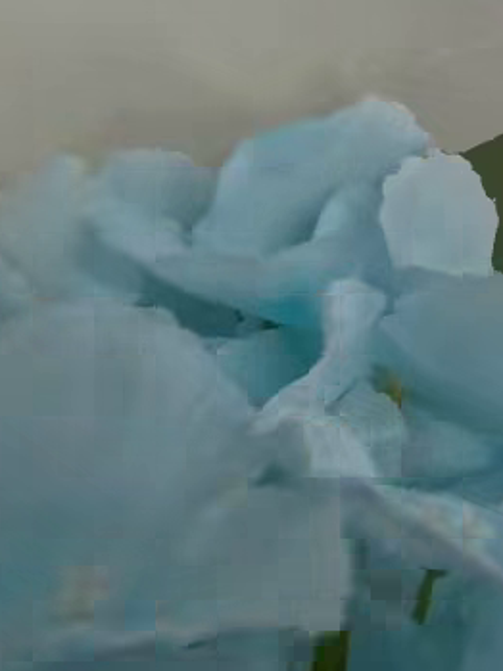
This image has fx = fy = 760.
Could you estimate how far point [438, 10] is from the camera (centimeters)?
~12.6 centimetres.
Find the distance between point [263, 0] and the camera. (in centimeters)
~11.7 centimetres.
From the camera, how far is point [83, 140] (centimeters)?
~11.7 centimetres.
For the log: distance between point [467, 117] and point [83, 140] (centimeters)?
~6.9 centimetres.
